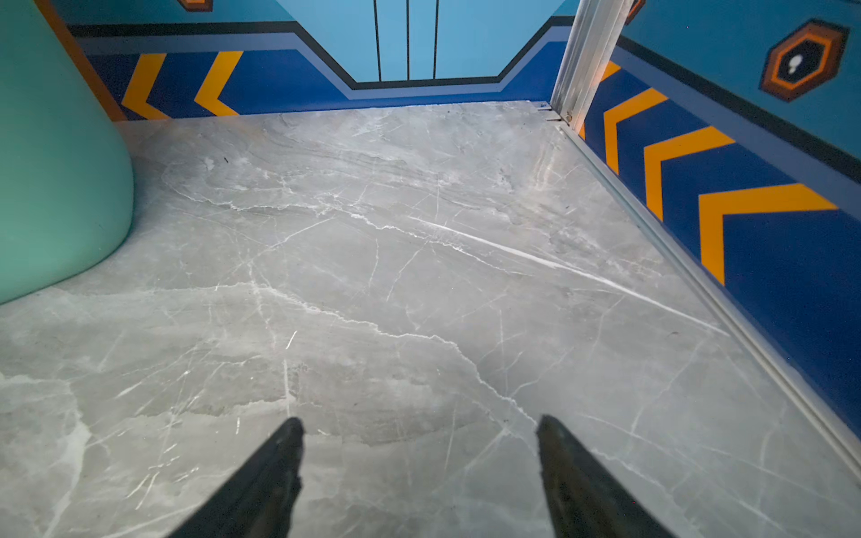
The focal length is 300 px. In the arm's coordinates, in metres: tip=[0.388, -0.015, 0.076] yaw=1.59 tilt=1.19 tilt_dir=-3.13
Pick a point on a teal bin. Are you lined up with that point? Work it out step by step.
Teal bin: at (67, 185)
Spot straight below the gripper: (414, 472)
Offset right in the image ≈ -0.217 m
Offset up in the image ≈ 0.136 m
Image right, in the arm's axes = (cos(yaw), sin(yaw)) = (cos(1.59), sin(1.59)) = (-0.019, 1.000)
Image up, in the arm's axes = (-sin(yaw), cos(yaw)) = (-1.000, -0.019)
Move = offset right * image right + offset up * image up = -0.217 * (-0.019, 1.000) + 0.136 * (-1.000, -0.019) = (-0.132, -0.220) m
Goal = tip + move = (0.388, -0.015) + (-0.132, -0.220) = (0.256, -0.235) m
Distance to move = sqrt((-0.132)^2 + (-0.220)^2) = 0.257 m
Lined up (within 0.02 m)? 0.257 >= 0.02, so no
